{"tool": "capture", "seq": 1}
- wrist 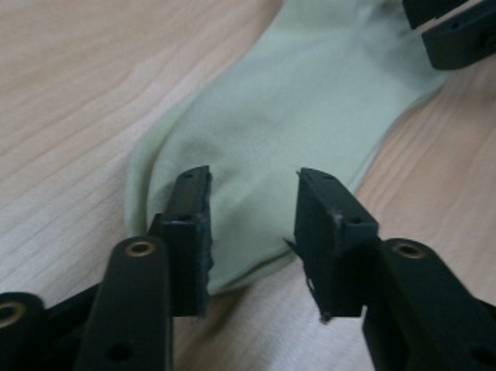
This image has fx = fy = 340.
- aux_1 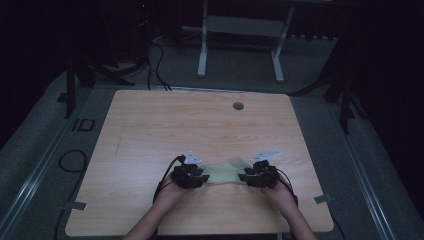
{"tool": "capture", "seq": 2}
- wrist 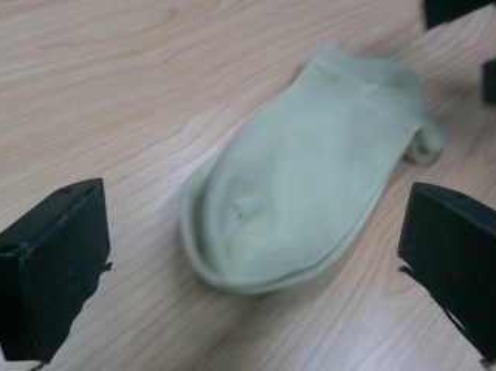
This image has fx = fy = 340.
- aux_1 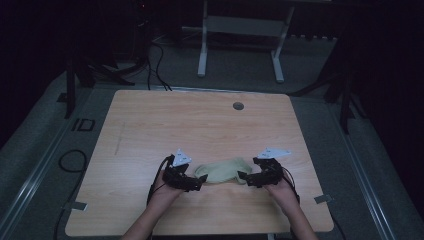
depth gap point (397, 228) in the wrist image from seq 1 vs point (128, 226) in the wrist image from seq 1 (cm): 3.5
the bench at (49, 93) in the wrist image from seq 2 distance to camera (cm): 17.4
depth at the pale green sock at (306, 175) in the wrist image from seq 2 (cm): 17.4
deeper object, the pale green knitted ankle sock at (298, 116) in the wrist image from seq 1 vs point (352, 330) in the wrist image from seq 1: pale green knitted ankle sock at (298, 116) in the wrist image from seq 1
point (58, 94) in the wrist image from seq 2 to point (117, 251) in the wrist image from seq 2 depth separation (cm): 3.9
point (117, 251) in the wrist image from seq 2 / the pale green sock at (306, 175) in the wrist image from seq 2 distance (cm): 9.8
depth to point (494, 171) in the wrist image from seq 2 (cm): 21.8
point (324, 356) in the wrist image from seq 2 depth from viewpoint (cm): 13.2
